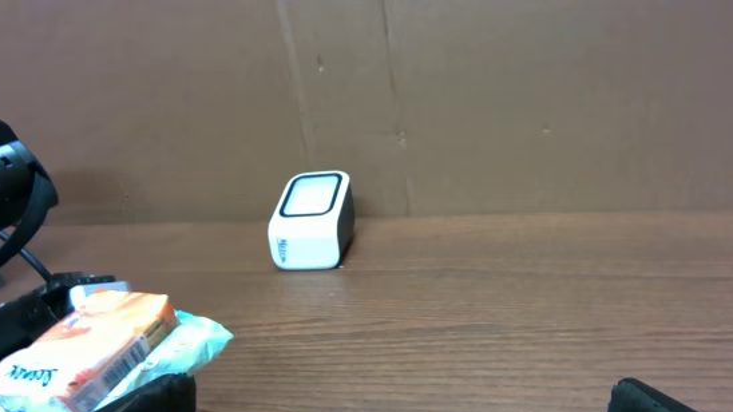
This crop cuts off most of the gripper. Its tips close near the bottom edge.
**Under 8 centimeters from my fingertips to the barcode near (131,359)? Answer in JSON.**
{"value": false}

